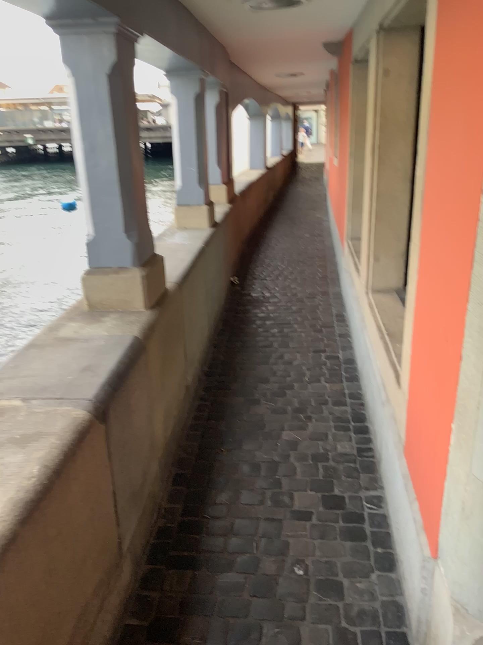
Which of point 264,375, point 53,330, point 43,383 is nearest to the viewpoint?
point 43,383

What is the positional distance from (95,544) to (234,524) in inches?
26.8

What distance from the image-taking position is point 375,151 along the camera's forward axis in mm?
2953

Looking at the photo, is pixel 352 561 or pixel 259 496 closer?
pixel 352 561

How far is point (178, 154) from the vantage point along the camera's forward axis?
397 cm

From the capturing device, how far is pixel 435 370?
1.42 metres

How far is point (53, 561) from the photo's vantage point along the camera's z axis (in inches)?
49.3

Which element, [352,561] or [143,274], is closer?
[352,561]

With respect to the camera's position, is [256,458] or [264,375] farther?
[264,375]

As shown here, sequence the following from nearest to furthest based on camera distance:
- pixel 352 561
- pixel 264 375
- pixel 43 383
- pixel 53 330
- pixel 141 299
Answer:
1. pixel 43 383
2. pixel 352 561
3. pixel 53 330
4. pixel 141 299
5. pixel 264 375

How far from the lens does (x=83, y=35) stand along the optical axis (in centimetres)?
198

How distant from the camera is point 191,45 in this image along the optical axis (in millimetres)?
3125

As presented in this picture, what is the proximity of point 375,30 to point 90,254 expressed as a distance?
1.89 m

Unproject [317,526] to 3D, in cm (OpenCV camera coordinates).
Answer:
(29, 81, 205)

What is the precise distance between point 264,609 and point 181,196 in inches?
119

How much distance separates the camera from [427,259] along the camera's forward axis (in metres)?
1.52

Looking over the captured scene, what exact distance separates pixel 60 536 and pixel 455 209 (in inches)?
49.4

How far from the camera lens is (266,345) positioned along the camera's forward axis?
375 cm

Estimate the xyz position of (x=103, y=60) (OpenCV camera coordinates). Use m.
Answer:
(-0.52, -0.96, 2.02)

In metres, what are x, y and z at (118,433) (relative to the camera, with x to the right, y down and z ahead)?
(-0.40, 0.39, 1.76)

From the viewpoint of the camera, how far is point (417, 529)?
1558 millimetres

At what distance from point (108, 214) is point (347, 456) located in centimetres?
151

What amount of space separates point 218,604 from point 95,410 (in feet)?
2.52
